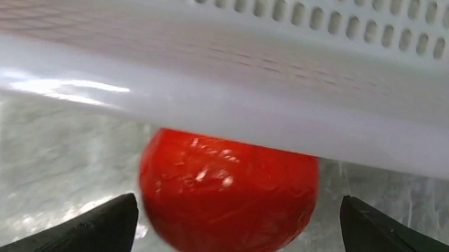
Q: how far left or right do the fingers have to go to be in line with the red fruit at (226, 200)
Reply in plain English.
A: The arm's lateral step to align the jaws with the red fruit at (226, 200) is 0.3 centimeters to the left.
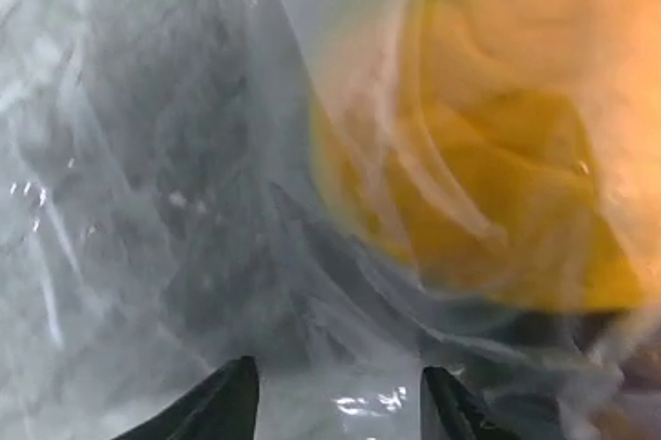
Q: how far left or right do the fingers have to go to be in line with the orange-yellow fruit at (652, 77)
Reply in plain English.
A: The arm's lateral step to align the jaws with the orange-yellow fruit at (652, 77) is 4.6 centimeters to the right.
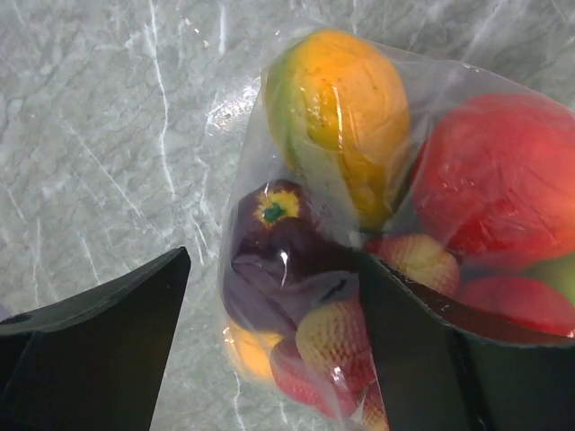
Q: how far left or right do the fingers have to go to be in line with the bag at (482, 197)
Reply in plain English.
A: The arm's lateral step to align the jaws with the bag at (482, 197) is 8.3 centimeters to the right.
